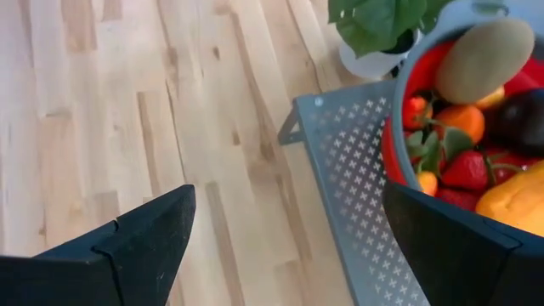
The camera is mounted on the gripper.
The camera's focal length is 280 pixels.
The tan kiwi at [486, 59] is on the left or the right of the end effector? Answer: Right!
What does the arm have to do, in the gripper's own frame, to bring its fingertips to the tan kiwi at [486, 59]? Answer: 6.0 in to the right / 1.9 in up / 4.8 in forward
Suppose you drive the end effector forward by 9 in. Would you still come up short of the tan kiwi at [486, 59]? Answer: nope
